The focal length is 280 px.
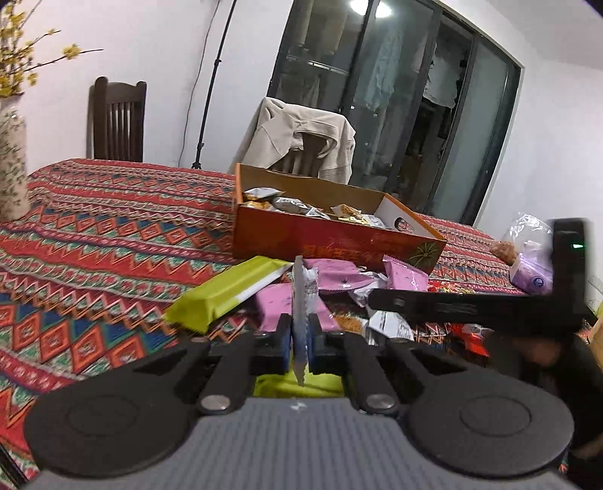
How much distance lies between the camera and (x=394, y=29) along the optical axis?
71.78 inches

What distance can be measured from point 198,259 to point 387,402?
0.295 meters

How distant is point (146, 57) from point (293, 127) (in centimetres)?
74.0

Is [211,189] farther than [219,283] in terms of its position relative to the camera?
Yes

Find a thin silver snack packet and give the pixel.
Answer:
(300, 290)

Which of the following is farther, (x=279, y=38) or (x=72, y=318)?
(x=279, y=38)

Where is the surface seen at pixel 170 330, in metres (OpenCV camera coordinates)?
(-0.108, 0.066, 0.215)

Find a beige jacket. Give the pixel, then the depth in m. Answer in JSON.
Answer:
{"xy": [297, 139], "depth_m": 1.251}

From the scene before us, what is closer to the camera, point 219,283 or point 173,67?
point 219,283

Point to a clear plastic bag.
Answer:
(529, 230)

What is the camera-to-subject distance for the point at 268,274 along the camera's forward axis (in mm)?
282

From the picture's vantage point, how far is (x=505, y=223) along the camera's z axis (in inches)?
87.56

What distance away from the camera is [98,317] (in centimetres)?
19.5

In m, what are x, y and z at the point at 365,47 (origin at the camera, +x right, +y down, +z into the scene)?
(0.492, -1.522, 1.654)

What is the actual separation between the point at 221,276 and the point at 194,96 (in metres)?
1.642

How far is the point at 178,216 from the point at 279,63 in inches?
68.61

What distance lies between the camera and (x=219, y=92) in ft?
4.978

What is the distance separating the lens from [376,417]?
5.4cm

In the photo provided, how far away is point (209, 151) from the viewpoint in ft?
5.545

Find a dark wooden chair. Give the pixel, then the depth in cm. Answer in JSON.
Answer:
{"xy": [118, 120], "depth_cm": 73.1}

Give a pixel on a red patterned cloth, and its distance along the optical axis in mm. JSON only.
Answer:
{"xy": [94, 233], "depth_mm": 297}

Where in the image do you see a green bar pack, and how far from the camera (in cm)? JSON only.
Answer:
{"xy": [226, 290], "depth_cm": 23.7}

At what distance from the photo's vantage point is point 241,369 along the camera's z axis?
73 millimetres
